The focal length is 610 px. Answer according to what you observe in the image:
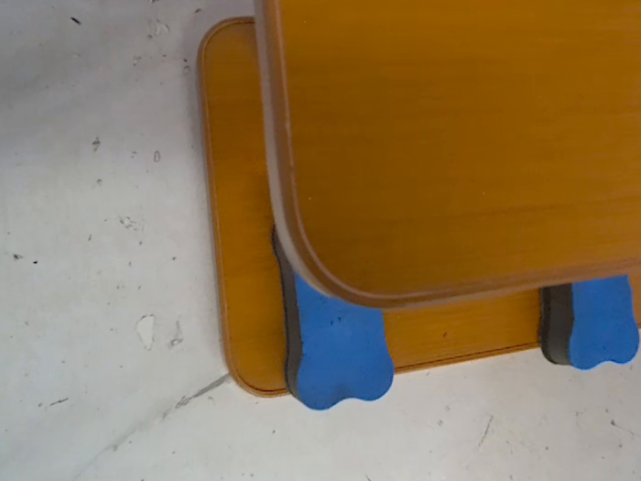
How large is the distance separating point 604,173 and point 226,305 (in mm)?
151

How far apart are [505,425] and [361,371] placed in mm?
89

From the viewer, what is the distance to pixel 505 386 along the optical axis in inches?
10.70

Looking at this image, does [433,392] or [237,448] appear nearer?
[237,448]

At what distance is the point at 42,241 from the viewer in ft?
0.76

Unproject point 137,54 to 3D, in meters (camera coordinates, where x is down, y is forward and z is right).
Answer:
(-0.065, 0.241, -0.067)

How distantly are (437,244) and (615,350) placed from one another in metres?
0.18

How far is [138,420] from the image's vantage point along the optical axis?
235 millimetres

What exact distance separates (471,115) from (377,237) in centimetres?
2.8

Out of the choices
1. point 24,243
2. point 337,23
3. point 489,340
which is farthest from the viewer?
point 489,340

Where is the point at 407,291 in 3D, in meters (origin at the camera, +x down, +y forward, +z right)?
(0.009, 0.108, 0.016)

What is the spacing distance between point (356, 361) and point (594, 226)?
0.12m

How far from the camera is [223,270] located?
0.23 m

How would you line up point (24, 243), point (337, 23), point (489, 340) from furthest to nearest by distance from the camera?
point (489, 340) → point (24, 243) → point (337, 23)

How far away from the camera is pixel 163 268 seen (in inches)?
9.42

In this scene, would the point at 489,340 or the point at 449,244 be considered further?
the point at 489,340

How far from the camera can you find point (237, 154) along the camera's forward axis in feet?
0.79

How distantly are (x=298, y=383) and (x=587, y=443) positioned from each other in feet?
0.50

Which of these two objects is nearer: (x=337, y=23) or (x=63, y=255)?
(x=337, y=23)

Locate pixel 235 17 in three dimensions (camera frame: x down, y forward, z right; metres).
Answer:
(-0.082, 0.250, -0.032)

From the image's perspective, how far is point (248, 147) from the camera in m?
0.24

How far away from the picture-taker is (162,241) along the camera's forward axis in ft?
0.79

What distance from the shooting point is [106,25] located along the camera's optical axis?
23.8 cm
